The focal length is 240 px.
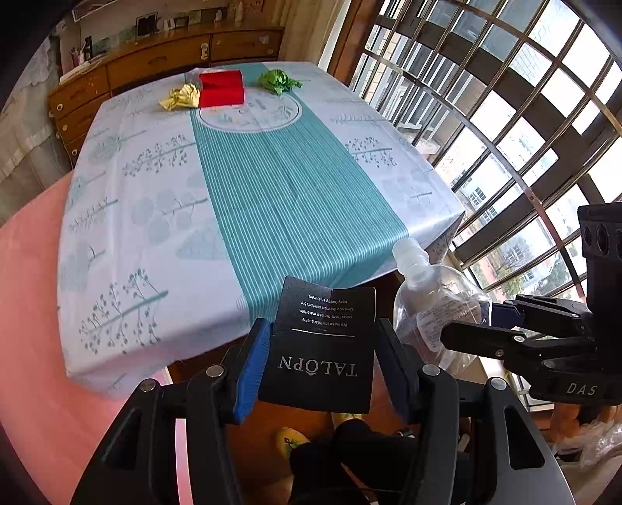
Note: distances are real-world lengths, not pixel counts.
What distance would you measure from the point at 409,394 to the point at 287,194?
0.948 ft

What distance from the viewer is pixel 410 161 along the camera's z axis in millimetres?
421

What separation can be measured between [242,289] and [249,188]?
5.58 inches

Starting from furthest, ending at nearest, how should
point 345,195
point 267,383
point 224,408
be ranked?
1. point 345,195
2. point 267,383
3. point 224,408

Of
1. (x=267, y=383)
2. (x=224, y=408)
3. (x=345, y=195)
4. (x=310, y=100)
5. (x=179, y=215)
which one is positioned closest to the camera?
(x=224, y=408)

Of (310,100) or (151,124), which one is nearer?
(151,124)

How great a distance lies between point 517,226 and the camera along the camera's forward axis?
46.0cm

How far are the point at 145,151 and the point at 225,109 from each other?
17.6cm

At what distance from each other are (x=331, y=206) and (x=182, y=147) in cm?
26.3

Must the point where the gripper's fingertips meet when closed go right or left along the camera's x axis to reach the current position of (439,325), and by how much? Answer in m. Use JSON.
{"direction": "right", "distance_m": 0.083}

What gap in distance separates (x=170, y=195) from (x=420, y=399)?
1.113 ft

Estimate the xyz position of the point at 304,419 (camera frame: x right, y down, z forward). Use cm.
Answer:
(-4.4, 56.6, 72.6)

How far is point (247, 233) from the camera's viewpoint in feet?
0.90

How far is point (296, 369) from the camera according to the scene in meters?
0.11

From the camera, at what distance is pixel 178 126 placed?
32.5 centimetres

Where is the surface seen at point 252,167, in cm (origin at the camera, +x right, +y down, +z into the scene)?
(-9.4, -14.1, 31.6)

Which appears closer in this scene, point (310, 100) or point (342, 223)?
point (342, 223)

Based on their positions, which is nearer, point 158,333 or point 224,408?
point 224,408

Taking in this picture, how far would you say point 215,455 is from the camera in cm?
4.3

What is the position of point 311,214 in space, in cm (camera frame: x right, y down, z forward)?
(-0.7, -6.5, 30.6)

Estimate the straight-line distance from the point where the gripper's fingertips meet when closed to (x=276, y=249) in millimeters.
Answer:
159

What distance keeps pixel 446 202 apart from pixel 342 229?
0.810 ft

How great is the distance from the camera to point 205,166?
300 millimetres

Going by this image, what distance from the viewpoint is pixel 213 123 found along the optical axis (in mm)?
342

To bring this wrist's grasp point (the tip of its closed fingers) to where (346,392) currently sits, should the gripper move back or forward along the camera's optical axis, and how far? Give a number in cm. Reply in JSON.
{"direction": "back", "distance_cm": 3.0}

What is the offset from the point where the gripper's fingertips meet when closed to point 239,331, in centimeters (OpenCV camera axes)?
(-9.3, 4.7, 13.7)

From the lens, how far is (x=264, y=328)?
11.1 centimetres
